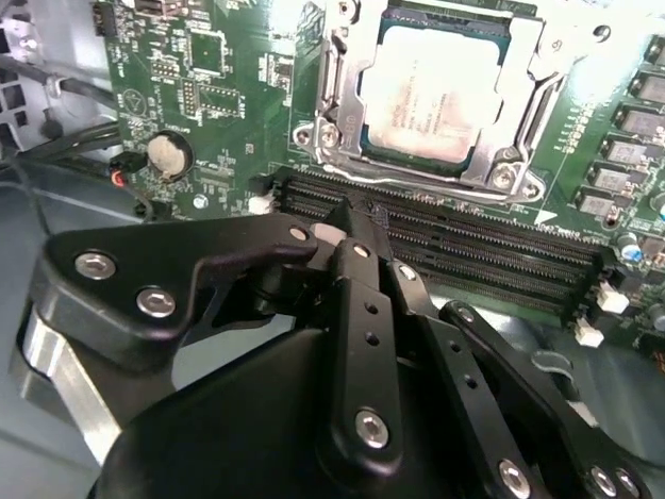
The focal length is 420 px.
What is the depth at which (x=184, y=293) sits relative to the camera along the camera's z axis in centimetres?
7.4

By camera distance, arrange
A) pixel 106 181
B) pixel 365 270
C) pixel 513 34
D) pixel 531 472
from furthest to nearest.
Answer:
1. pixel 106 181
2. pixel 513 34
3. pixel 365 270
4. pixel 531 472

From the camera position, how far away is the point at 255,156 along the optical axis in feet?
0.628

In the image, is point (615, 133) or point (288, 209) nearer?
point (615, 133)

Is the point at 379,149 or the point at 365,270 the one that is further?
the point at 379,149

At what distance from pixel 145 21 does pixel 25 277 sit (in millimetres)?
124

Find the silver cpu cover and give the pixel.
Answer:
(538, 50)

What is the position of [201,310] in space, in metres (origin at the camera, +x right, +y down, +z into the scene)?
(-0.029, 0.013, 0.093)

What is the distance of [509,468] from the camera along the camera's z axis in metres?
0.067

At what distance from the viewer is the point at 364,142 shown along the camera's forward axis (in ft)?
0.544

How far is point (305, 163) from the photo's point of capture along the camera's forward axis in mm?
186

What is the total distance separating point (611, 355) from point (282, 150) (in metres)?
0.172

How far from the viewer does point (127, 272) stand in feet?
0.235

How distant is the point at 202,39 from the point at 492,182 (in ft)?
0.421

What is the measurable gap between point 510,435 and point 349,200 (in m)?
0.096

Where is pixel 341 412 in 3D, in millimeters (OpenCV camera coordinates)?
(1, 24, 63)

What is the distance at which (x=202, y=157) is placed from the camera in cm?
20.1

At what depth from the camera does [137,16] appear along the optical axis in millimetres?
171
